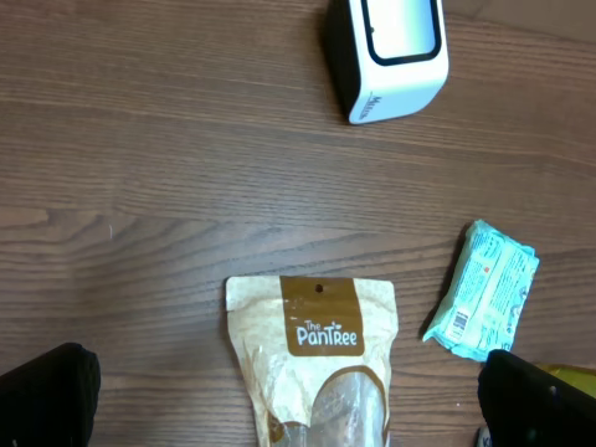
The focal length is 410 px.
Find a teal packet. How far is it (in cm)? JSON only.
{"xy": [476, 320], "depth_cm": 35.9}
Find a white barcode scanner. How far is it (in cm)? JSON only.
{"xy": [385, 41], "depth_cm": 33.2}
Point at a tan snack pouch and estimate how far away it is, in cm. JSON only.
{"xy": [313, 324], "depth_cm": 31.5}
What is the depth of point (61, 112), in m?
0.331
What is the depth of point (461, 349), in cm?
36.1
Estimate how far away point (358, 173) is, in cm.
38.4
